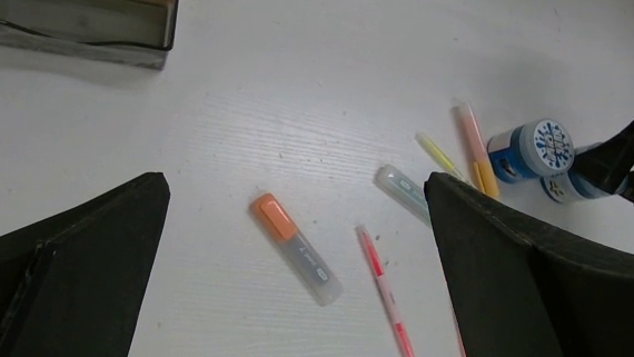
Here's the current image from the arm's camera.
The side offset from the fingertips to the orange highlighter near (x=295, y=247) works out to 1 centimeter to the left.
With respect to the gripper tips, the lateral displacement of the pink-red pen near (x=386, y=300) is 8 centimeters to the right.
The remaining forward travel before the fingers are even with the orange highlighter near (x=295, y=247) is 9 centimeters.
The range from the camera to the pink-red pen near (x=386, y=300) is 42 centimeters.
